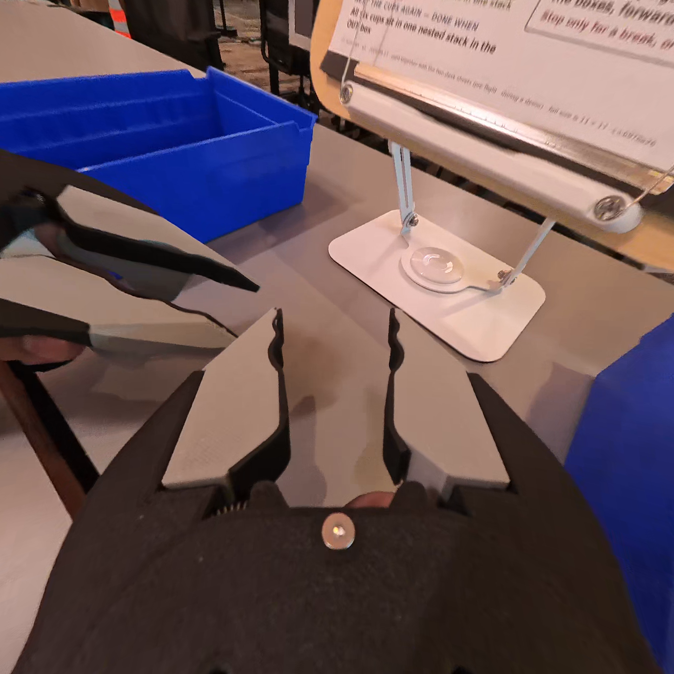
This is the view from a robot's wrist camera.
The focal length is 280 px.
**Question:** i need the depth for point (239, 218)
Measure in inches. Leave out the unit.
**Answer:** 13.3

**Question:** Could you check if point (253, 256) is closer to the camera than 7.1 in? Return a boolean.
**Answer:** false

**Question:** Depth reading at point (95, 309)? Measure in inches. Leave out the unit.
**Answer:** 4.6

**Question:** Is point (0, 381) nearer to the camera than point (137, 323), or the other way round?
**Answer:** point (137, 323)

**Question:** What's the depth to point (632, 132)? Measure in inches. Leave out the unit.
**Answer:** 5.6

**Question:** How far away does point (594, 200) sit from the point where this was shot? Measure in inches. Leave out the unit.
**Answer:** 5.7

